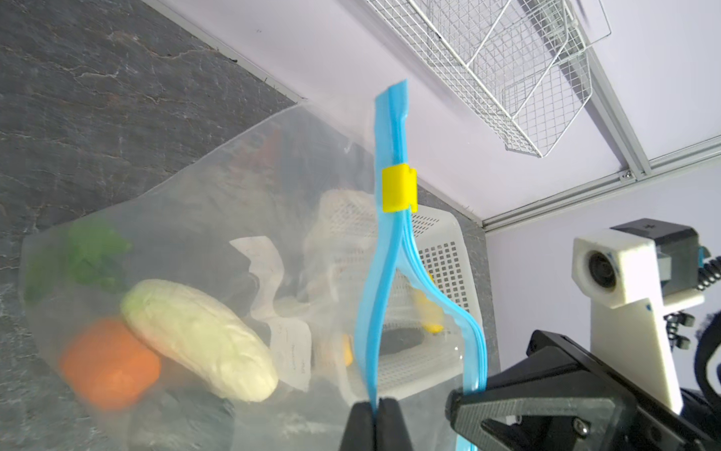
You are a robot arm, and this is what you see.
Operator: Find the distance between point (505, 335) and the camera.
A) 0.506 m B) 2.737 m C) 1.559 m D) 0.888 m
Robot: D
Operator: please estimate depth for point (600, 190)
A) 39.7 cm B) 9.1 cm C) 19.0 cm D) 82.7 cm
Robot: D
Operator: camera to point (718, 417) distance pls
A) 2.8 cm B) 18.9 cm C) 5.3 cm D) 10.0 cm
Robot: B
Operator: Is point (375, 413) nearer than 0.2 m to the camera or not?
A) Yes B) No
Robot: A
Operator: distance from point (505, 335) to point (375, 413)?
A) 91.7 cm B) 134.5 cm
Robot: A
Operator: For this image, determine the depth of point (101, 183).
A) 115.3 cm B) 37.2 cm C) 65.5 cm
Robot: B
